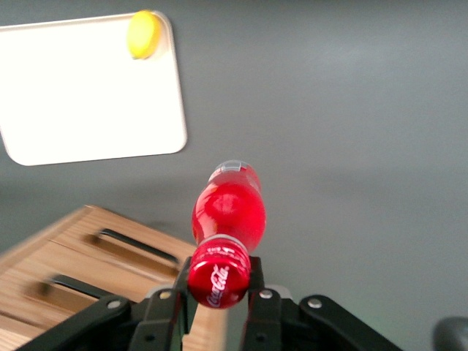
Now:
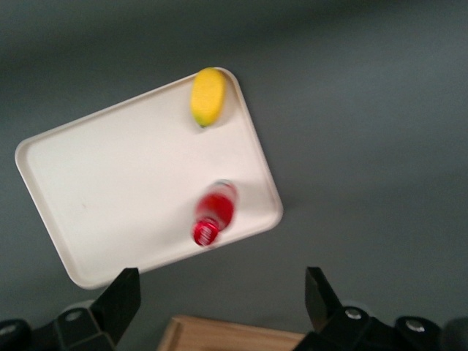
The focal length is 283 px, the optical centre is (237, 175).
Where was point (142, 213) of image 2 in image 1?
[76, 116]
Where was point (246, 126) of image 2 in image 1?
[171, 67]
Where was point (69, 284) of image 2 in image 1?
[8, 159]
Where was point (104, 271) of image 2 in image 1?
[39, 156]
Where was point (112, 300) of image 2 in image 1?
on the gripper
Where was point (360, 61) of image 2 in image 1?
[272, 37]
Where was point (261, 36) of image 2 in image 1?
out of view
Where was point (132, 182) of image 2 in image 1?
[72, 89]
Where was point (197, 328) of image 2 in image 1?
[102, 215]
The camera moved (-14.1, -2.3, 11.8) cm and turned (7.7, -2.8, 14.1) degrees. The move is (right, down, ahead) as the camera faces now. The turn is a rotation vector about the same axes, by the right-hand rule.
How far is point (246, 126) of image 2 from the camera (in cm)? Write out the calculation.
In image 1: (171, 67)
Lens distortion: small
Corrected for the turn = (171, 67) rotated by (-7.7, 2.8, -14.1) degrees = (169, 126)
Disparity in x = 169 - 246 = -77 px
Pixels from centre = 169 - 237 = -68 px
Depth = (focal length · move right - pixels from centre · move ahead) / disparity = (283 · (-14.1) - (-68) · 11.8) / (-77) = (-3990.3 - (-802.4)) / (-77) = -3187.9 / (-77) = 41.4 cm
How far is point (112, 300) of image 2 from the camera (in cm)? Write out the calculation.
In image 1: it moves with the camera, so can't triangulate
Estimated depth ≈ 11.4 cm
